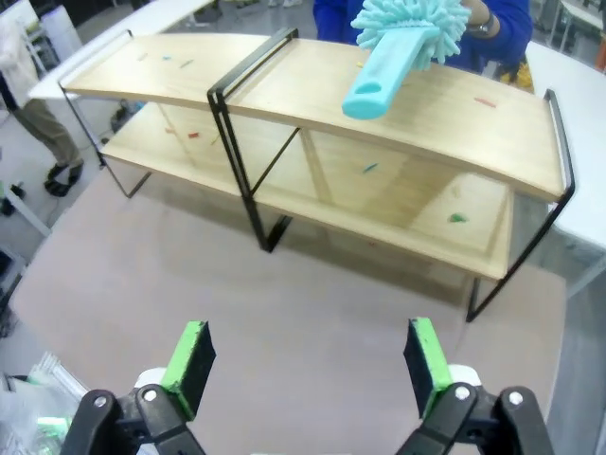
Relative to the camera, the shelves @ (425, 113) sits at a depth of 35.3 centimetres.
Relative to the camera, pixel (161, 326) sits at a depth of 60.5 centimetres.
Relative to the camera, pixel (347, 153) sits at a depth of 57.7 centimetres.
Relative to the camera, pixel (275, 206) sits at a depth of 52.6 centimetres.
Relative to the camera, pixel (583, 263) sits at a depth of 137.3 centimetres.
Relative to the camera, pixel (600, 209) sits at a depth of 62.7 centimetres.
